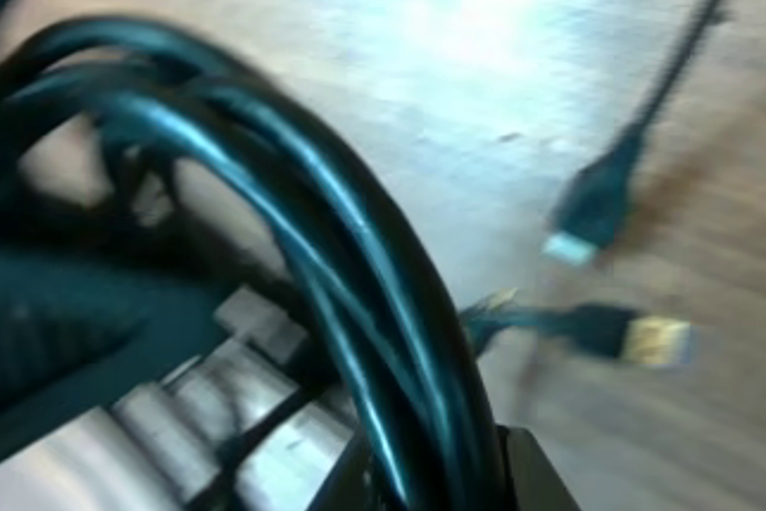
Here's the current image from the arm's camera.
Q: I'm about to grab the small plug near (591, 210). How wide is it? I need it in millimeters.
A: 22 millimeters
Q: Can you estimate how long the small plug near (591, 210) is? I need it in millimeters.
A: 53 millimeters
Q: What's the range from the camera to the small plug near (591, 210)? I need it in millimeters.
A: 267 millimeters
